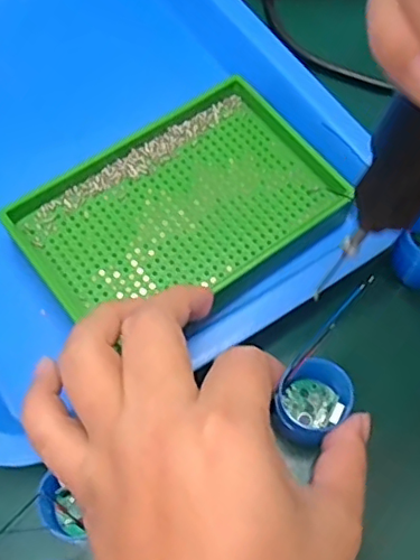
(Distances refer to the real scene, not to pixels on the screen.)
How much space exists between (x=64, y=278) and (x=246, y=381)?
0.113 m

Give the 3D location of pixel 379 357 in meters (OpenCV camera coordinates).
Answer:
(0.078, 0.036, 0.286)

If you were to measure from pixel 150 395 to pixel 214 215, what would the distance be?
0.119 meters

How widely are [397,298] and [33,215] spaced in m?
0.172

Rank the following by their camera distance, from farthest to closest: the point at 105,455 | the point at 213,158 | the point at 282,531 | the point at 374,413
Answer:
the point at 213,158
the point at 374,413
the point at 105,455
the point at 282,531

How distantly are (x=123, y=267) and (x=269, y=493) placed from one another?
0.135 m

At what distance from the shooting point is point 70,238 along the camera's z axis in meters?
0.291

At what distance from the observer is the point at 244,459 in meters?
0.180

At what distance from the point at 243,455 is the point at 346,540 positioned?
2.04 inches

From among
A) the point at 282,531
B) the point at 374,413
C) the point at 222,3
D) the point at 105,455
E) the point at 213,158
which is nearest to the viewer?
the point at 282,531

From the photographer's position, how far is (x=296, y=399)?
0.864 ft

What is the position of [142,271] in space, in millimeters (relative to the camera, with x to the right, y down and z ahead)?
(-29, -3, 281)

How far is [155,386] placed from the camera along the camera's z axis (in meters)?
0.201

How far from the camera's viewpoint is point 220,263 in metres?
0.284

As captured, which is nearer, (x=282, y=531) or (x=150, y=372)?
(x=282, y=531)

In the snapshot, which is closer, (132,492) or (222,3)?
(132,492)

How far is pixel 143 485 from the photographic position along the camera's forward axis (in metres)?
0.190

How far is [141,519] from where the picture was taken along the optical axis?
7.38 inches

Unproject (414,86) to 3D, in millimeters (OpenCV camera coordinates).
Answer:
(46, -43, 141)

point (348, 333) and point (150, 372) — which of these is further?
point (348, 333)

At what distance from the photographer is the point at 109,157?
307mm

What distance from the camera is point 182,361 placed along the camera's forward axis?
210mm
